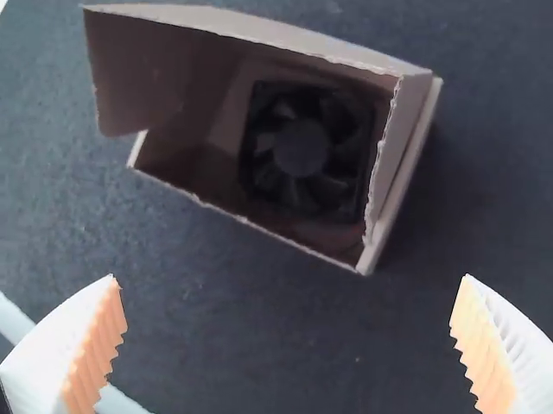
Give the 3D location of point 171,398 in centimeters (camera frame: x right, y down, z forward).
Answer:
(-9.9, 16.1, 38.4)

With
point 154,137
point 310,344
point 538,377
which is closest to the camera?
point 538,377

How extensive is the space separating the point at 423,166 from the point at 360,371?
0.17m

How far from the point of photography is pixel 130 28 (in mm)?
240

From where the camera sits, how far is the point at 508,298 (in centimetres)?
32.6

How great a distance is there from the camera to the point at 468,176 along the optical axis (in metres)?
0.34

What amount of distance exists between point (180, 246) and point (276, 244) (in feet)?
0.27

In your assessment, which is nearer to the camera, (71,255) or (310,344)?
(310,344)

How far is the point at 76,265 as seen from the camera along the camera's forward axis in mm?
419

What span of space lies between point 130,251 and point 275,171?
15.5 centimetres

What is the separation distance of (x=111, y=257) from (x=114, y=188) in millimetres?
63

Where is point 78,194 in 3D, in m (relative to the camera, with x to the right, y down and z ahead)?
(-0.199, -0.022, 0.424)

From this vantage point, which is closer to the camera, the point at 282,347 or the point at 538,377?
the point at 538,377

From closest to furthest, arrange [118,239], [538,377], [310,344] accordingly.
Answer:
[538,377], [310,344], [118,239]

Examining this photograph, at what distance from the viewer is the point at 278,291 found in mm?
369

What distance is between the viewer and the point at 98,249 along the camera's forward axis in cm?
41.3

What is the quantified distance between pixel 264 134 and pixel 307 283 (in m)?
0.12

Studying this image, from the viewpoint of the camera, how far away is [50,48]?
455 millimetres

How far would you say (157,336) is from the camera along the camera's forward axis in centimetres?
39.2

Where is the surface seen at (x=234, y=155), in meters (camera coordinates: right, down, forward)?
(-0.039, -0.050, 0.385)

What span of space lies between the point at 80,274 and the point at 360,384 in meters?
0.27

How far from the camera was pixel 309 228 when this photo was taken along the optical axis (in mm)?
364
